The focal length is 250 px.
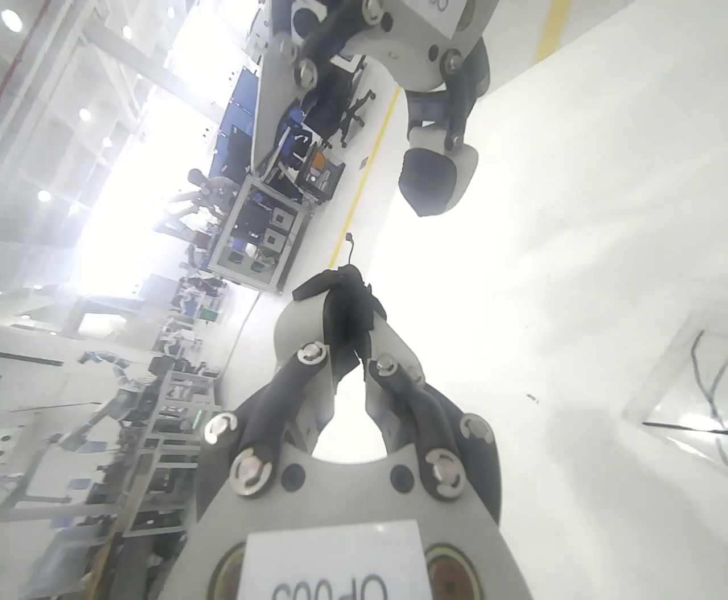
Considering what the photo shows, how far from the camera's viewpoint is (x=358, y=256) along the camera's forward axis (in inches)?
82.27

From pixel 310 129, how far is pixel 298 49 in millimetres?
4048

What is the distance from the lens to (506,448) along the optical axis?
0.879 ft

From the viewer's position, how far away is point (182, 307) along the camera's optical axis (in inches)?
209.88

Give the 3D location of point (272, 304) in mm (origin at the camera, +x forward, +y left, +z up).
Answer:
(3392, 1046, -90)

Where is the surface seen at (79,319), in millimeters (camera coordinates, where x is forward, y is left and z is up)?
(4562, 4860, -386)

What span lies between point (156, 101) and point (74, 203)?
2.476 m

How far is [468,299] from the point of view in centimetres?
36.6

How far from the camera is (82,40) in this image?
414.0 cm

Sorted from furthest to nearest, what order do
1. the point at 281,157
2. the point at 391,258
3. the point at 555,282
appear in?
the point at 281,157 > the point at 391,258 > the point at 555,282

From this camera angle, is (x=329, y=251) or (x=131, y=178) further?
(x=131, y=178)

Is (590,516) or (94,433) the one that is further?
(94,433)

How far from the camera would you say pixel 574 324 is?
25.8 cm

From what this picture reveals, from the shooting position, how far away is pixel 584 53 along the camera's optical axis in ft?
1.147

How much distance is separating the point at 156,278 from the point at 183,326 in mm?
1124

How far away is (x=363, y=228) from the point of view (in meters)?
2.172

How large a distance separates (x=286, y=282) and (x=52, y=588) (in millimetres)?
3857

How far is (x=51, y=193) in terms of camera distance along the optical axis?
4.611 meters

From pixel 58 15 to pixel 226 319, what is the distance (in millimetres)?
5123

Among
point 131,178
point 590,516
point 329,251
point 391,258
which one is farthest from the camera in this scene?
point 131,178

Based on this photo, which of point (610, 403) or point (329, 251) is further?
point (329, 251)

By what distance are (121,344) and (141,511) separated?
3059mm

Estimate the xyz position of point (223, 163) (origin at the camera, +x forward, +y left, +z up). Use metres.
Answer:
(2.996, 1.492, 1.592)
